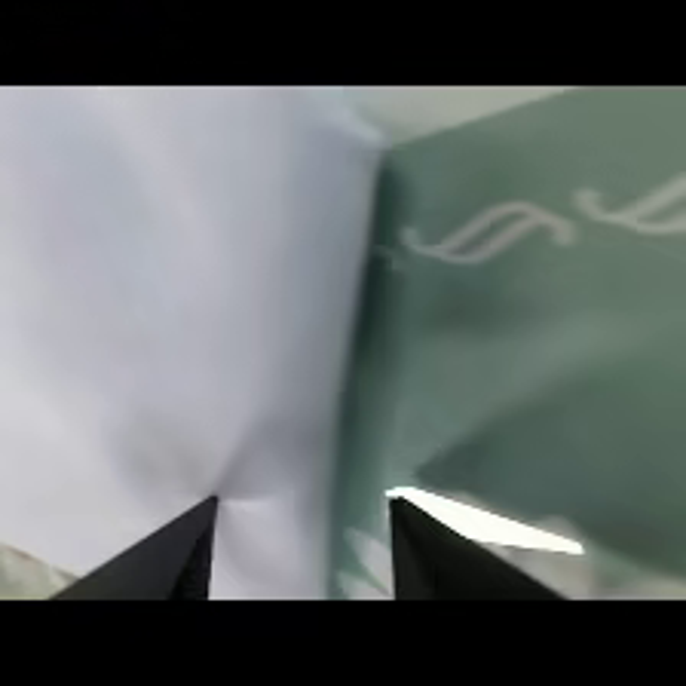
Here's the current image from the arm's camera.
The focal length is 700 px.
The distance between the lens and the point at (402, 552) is 17.7 centimeters.
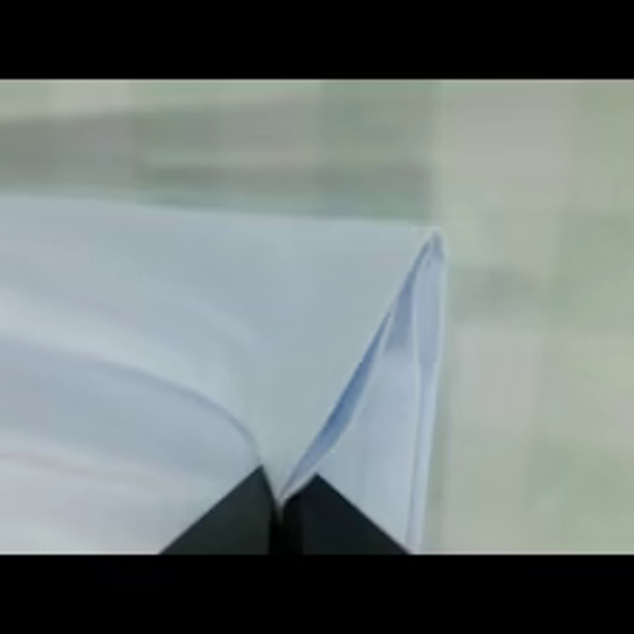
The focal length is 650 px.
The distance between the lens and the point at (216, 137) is 24.5 centimeters.
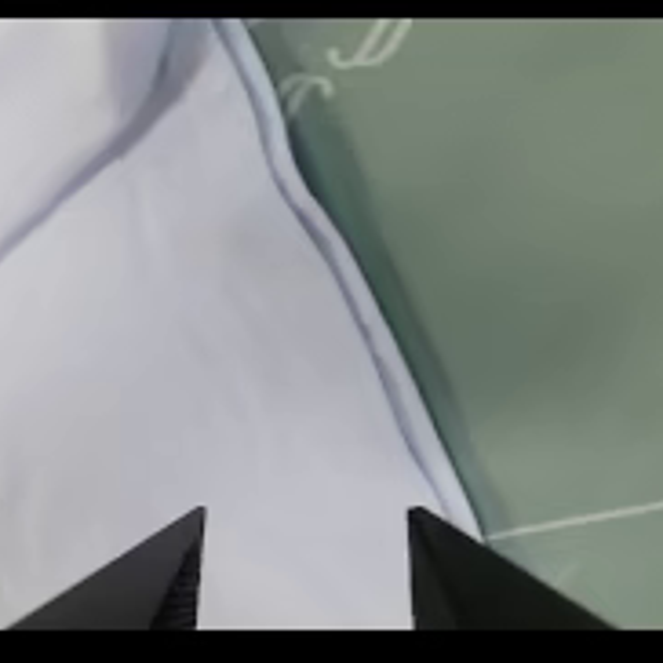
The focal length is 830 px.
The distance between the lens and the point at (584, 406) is 19.3 centimeters.
